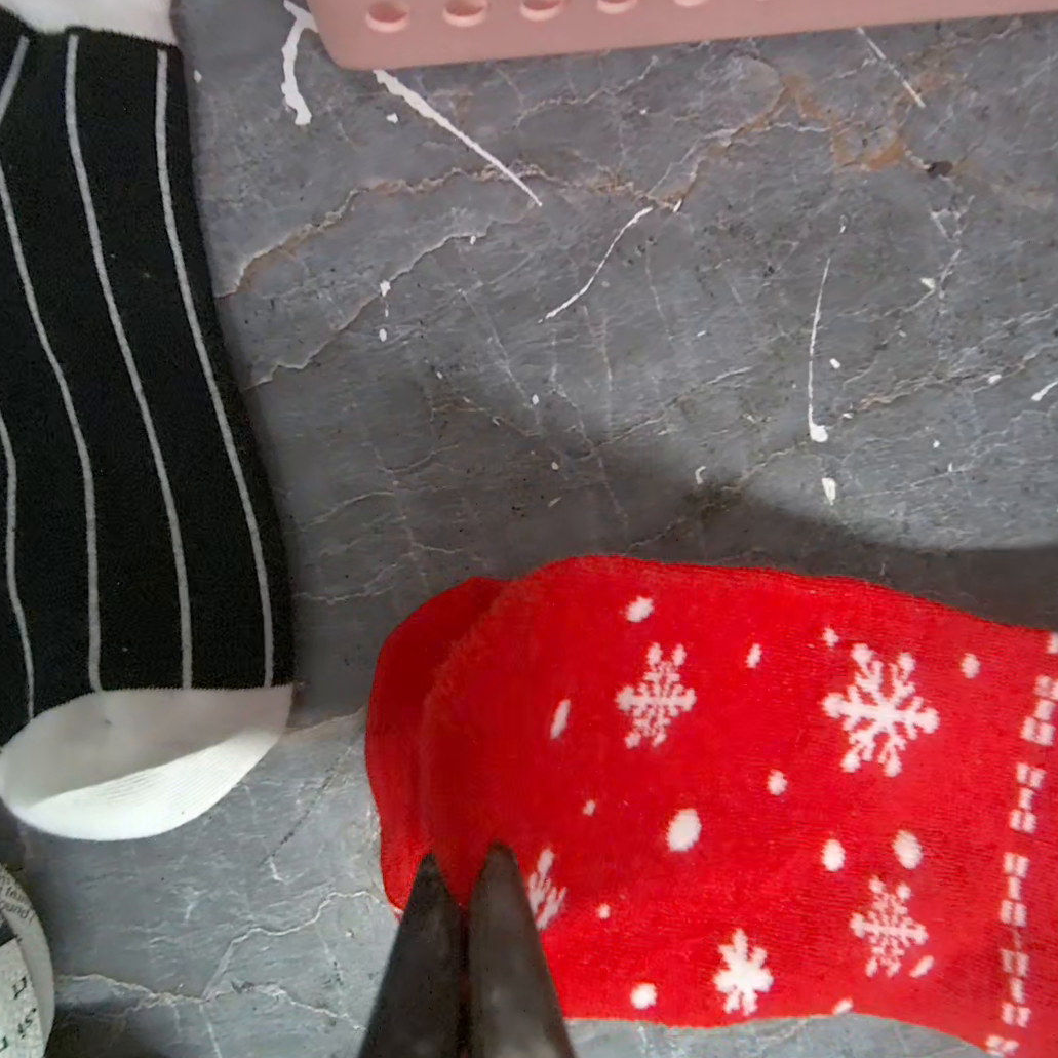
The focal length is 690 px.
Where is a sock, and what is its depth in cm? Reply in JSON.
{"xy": [827, 795], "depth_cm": 14.2}
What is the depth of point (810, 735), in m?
0.141
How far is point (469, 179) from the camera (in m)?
0.156
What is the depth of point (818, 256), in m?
0.157
